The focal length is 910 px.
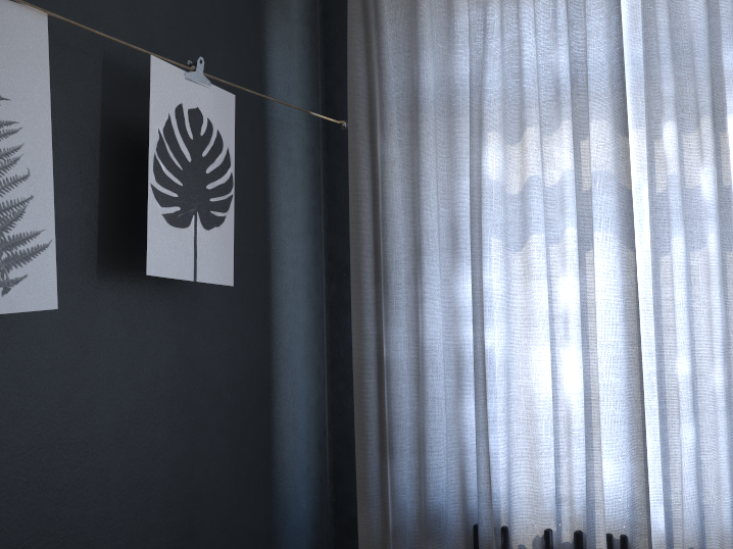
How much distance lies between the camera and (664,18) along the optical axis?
277 centimetres

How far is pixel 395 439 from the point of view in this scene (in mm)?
3093

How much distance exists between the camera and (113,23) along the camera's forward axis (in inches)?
92.2

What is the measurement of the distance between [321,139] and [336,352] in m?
0.81

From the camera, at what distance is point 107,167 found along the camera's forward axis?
7.52ft

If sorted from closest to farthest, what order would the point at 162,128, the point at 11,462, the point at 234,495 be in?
1. the point at 11,462
2. the point at 162,128
3. the point at 234,495

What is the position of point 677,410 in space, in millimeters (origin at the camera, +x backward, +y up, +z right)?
(-2659, -396, 904)

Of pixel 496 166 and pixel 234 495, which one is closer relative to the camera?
pixel 234 495

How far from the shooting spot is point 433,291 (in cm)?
305

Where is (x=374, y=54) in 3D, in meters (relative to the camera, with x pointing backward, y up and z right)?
(-3.15, 0.77, 0.03)

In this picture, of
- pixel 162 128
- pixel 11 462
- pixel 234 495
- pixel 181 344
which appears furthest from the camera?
pixel 234 495

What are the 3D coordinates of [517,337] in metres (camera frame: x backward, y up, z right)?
(-2.89, -0.20, 0.48)

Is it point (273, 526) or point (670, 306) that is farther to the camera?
point (273, 526)

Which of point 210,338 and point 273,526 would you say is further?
point 273,526

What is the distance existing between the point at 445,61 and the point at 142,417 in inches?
60.5

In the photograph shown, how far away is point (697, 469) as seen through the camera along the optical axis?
2632 mm

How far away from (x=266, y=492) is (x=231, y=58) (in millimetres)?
1398

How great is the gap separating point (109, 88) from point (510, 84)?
130 centimetres

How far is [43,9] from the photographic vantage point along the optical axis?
1956 mm

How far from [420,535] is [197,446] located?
852 mm

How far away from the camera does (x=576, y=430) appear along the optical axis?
2858 mm

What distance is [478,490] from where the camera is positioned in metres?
2.92

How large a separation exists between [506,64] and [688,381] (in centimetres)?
114
